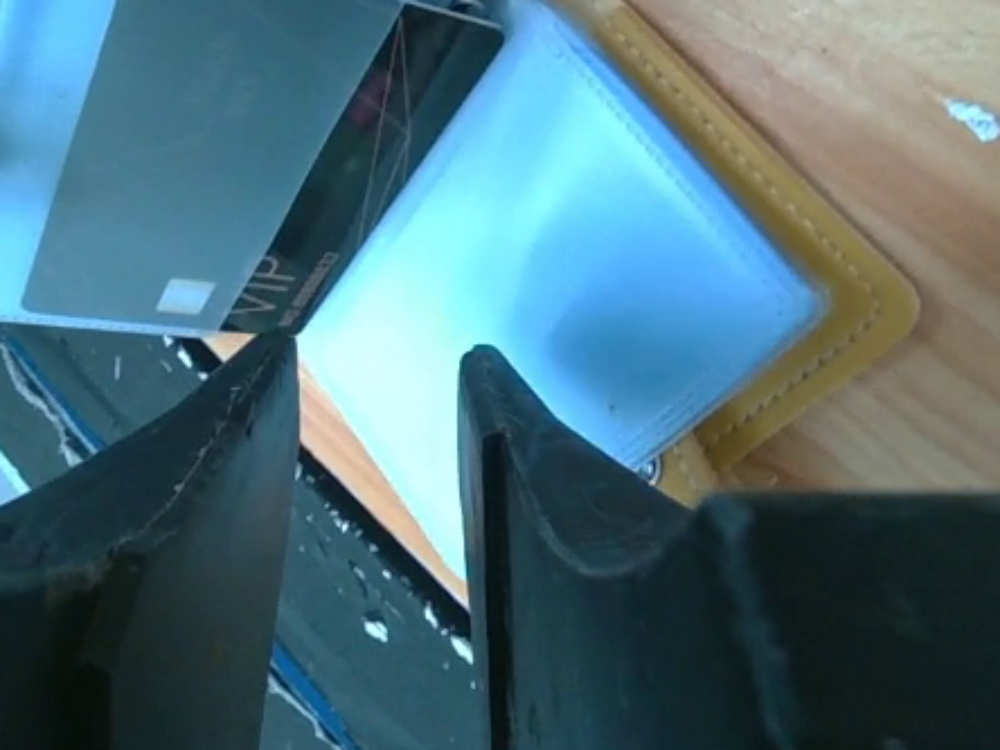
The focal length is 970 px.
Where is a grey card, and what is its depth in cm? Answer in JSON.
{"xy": [242, 39], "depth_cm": 12.9}
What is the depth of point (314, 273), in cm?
17.2
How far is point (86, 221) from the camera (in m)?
0.147
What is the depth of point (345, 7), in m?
0.130
